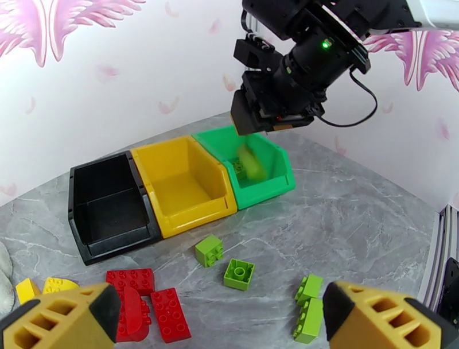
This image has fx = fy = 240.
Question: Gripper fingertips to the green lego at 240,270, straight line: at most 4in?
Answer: No

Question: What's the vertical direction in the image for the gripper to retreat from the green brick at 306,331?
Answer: Up

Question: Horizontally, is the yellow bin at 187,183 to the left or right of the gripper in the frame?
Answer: Left

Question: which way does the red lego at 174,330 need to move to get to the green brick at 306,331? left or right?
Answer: Right

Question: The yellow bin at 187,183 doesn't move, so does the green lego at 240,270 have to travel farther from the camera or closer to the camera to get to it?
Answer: Farther

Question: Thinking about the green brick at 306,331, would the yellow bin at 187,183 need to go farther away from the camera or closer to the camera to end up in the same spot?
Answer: Closer

